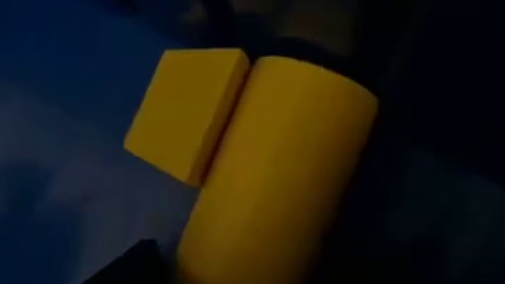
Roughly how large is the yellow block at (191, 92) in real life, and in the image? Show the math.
Actual size ~ 2.9 cm
Opposite edges: (160, 167), (209, 50)
Size in pixels = sqrt((209 - 160)**2 + (167 - 50)**2) = 127 px
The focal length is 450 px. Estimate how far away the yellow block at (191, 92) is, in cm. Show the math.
Depth = focal length * actual size / size in pixels = 450 * 2.9 / 127 = 10.3 cm
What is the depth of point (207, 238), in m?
0.093
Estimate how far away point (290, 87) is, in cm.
8.9
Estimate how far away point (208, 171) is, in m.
0.099
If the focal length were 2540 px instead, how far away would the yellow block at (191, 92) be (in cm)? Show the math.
Depth = focal length * actual size / size in pixels = 2540 * 2.9 / 127 = 58.0 cm
